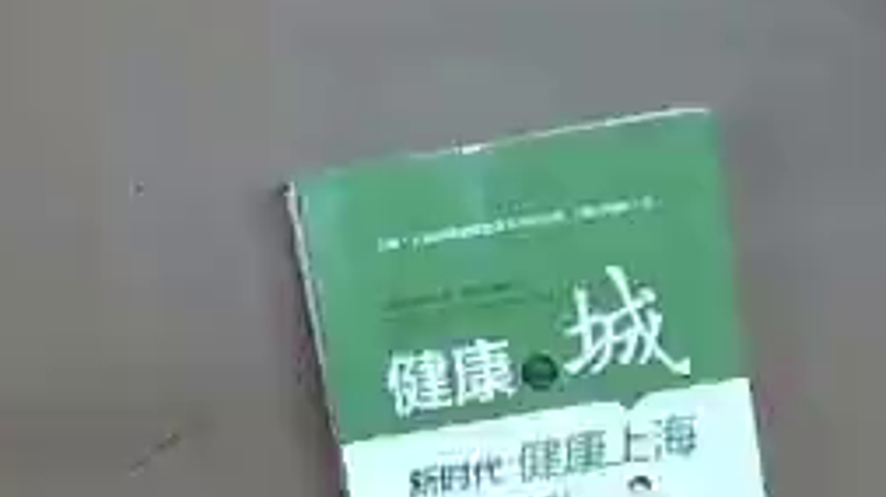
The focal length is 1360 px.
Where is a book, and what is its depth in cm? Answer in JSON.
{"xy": [523, 299], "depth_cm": 55.8}
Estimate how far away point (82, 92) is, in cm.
59.3
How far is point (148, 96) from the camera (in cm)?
59.4
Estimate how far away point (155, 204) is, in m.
0.595
